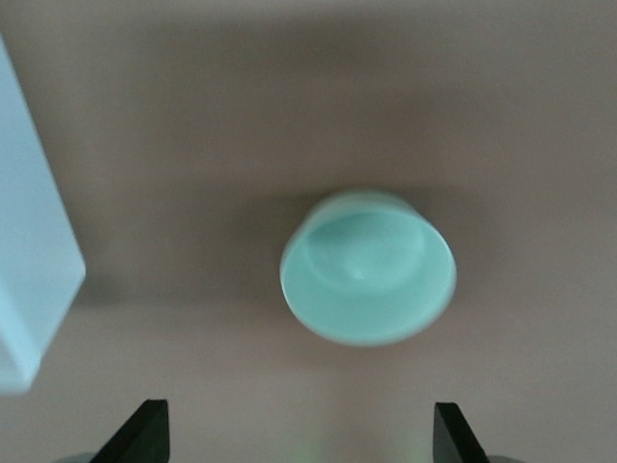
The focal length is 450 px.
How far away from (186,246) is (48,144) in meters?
0.118

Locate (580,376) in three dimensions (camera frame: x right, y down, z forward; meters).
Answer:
(0.274, 0.146, 0.434)

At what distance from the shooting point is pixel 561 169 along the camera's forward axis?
1.031 feet

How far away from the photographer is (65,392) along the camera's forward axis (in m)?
0.469

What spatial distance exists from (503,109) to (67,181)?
0.309 meters

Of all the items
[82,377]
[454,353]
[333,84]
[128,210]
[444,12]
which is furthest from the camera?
[82,377]

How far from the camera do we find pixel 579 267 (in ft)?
1.182

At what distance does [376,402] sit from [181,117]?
1.115 feet

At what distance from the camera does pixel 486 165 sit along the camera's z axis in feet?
1.033

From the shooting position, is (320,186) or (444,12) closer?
(444,12)

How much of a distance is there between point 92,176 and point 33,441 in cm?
37.1

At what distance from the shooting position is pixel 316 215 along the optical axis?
0.326 metres

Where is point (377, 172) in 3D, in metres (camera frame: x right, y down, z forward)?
(0.050, -0.042, 0.321)

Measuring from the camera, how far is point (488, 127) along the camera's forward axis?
0.300 metres

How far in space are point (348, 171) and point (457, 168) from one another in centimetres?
7.8

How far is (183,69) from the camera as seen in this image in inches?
11.25

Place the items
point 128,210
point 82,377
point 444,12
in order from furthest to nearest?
point 82,377 → point 128,210 → point 444,12

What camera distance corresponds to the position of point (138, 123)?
12.06 inches

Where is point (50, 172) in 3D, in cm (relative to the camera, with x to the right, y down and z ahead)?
(-18.3, -4.2, 32.9)

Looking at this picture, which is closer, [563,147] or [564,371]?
[563,147]

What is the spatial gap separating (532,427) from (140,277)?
439 mm

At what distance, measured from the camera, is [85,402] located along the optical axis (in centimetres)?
47.8

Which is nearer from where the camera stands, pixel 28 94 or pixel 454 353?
pixel 28 94
